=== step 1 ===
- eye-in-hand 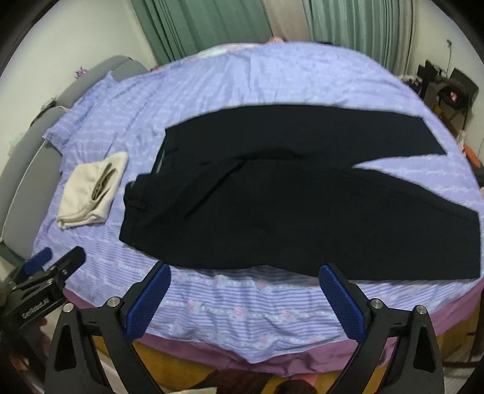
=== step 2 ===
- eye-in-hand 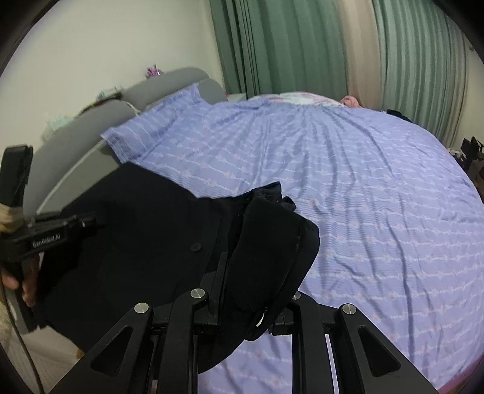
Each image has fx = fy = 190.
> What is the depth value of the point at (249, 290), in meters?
I'd say 0.065 metres.
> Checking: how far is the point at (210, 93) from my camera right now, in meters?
The camera is 1.163 metres from the point at (210, 93).
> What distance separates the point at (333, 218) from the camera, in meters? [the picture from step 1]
It's about 0.281 metres away.
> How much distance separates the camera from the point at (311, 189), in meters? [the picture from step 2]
Maybe 0.551 metres.
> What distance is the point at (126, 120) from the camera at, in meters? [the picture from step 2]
The point at (126, 120) sits about 0.666 metres away.
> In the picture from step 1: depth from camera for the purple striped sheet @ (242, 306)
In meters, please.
The camera is 0.255 metres from the purple striped sheet @ (242, 306).
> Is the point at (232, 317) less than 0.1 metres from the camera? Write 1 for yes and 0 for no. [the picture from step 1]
0
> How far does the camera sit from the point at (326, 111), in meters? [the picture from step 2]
I'd estimate 1.064 metres.
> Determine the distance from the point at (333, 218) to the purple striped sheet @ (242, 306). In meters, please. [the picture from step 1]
Straight line: 0.200 metres.
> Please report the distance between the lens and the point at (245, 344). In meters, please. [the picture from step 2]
Roughly 0.308 metres from the viewpoint.
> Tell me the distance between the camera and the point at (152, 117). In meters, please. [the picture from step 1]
Roughly 0.601 metres from the viewpoint.
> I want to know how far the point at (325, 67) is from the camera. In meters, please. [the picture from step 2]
Estimated at 1.483 metres.
